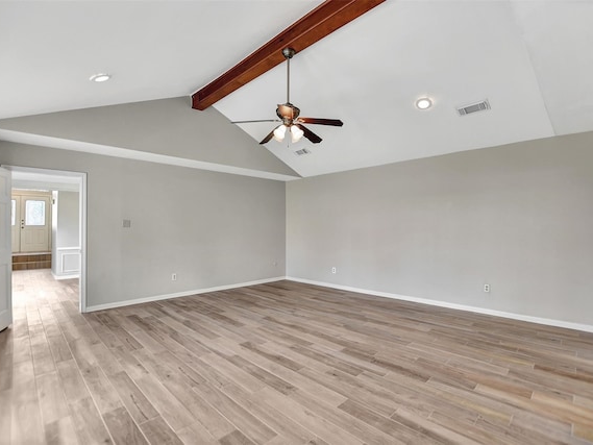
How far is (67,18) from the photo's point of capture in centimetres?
194

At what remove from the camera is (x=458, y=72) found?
10.9 ft

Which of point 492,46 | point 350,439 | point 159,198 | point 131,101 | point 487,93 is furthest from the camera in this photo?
point 159,198

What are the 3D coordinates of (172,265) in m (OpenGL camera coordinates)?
(-2.36, -0.82, -5.72)

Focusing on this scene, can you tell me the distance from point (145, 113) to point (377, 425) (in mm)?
5100

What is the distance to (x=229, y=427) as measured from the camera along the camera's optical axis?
2010 mm

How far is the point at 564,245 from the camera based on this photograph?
155 inches

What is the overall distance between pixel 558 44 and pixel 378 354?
3.35 meters

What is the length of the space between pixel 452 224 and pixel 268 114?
360 centimetres

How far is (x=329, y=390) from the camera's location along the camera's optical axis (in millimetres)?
2454

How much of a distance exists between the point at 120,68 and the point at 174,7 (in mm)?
1186

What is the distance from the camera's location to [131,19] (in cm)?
223

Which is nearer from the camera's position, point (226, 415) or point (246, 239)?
point (226, 415)

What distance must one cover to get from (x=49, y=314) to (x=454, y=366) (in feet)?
18.6

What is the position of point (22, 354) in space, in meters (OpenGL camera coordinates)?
(-2.88, -1.40, -3.18)

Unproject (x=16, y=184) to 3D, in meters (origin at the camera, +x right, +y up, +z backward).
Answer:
(-6.88, 0.92, -7.43)

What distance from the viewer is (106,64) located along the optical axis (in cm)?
286

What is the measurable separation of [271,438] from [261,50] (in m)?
3.84

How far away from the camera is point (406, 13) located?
2768 mm

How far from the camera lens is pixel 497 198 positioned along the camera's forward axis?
4.45 meters

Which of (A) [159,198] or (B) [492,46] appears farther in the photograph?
(A) [159,198]

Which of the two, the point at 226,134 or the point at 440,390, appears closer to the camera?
the point at 440,390

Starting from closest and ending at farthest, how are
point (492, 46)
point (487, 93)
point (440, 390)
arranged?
1. point (440, 390)
2. point (492, 46)
3. point (487, 93)
